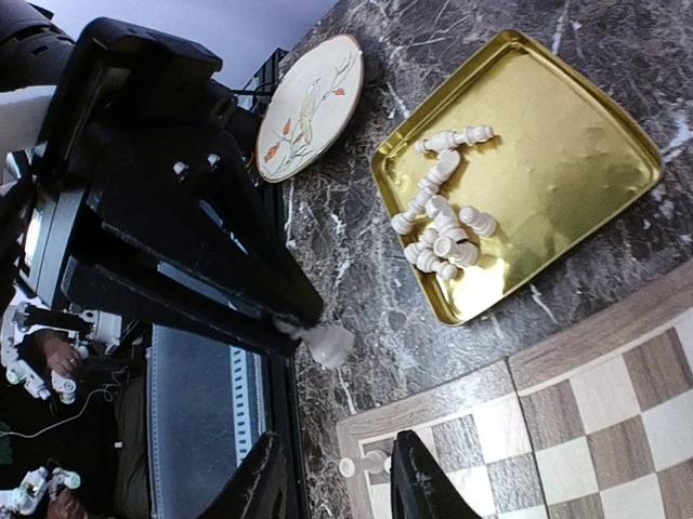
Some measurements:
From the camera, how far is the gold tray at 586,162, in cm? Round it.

19 cm from the camera.

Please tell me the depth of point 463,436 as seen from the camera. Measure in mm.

It's roughly 186 mm from the lens.

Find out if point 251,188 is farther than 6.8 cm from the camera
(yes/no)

Yes.

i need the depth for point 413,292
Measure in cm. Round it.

27 cm, roughly.

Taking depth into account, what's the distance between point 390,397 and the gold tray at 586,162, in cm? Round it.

Somewhere around 21 cm.

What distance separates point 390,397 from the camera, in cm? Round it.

Its depth is about 26 cm.

